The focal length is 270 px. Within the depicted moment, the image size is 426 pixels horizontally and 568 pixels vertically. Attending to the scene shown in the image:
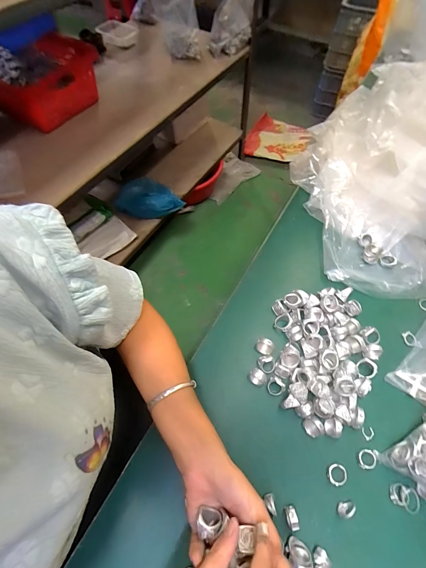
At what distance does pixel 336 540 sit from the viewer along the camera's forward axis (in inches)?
12.49

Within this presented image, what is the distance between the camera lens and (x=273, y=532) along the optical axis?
25.0cm

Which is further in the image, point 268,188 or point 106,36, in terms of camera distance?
point 268,188

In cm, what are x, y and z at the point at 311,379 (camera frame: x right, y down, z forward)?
(13.4, 12.9, 37.2)

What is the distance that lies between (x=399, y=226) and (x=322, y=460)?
42.5 cm

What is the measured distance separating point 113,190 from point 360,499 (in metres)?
1.390

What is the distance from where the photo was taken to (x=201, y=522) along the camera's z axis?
0.260 m

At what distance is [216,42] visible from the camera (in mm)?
1048

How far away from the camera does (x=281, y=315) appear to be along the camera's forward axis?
1.441 ft

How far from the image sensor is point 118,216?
1199 millimetres

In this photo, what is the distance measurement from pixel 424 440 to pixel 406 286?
0.244 meters

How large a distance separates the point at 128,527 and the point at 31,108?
42.49 inches

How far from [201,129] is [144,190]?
568mm

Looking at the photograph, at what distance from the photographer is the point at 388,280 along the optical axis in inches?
18.91

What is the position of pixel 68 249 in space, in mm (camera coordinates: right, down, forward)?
(-119, -29, 226)

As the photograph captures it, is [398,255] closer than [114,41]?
Yes

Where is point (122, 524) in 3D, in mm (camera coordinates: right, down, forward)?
(-108, 288, 329)

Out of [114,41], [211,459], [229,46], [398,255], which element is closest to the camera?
[211,459]

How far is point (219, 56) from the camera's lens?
3.550ft

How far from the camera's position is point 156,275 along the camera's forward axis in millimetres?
1316

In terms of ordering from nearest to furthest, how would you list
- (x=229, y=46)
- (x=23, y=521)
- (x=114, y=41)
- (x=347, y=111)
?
(x=23, y=521), (x=347, y=111), (x=229, y=46), (x=114, y=41)

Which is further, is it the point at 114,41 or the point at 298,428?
the point at 114,41

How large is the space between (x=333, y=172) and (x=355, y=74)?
927 millimetres
